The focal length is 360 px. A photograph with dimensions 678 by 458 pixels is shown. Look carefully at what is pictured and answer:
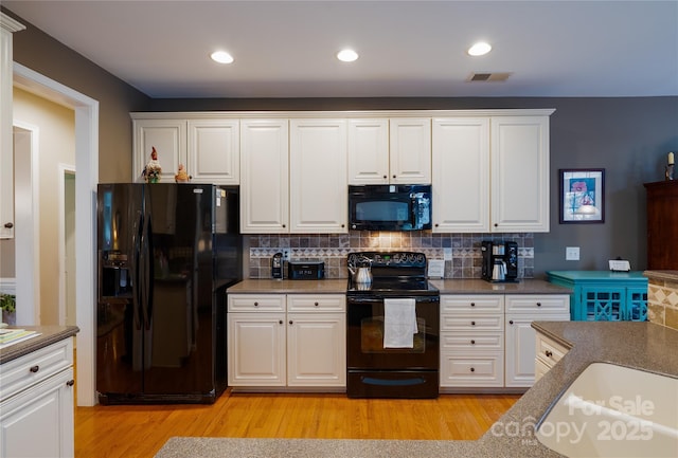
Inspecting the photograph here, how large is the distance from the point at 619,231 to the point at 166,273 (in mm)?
3882

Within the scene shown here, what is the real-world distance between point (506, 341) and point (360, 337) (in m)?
1.14

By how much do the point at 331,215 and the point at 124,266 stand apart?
160cm

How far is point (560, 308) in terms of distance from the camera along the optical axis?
281cm

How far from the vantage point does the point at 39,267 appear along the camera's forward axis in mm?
3354

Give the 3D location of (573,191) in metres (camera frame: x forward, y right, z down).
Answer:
(3.34, 2.15, -0.34)

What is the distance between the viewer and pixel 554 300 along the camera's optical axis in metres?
2.81

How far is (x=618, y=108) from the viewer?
3.34 meters

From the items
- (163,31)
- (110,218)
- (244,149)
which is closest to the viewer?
(163,31)

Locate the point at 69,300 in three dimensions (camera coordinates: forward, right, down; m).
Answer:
(4.09, -3.02, 0.81)

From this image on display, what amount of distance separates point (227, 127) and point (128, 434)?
2.36m

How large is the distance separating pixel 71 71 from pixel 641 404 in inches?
138

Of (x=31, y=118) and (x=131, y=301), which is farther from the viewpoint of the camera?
(x=31, y=118)

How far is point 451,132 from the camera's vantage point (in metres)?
3.06

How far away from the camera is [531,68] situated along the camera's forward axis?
2.75 metres

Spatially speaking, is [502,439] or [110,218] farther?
[110,218]

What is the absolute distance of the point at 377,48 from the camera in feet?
7.95

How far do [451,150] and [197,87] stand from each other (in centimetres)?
224

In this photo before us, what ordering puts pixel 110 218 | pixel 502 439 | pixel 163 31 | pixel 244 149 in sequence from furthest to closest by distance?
pixel 244 149 > pixel 110 218 > pixel 163 31 > pixel 502 439

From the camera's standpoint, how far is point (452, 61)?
8.64 ft

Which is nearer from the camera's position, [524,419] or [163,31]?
[524,419]

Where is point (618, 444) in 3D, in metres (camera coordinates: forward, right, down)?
(1.12, 0.86, 0.67)

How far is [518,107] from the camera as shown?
333 cm
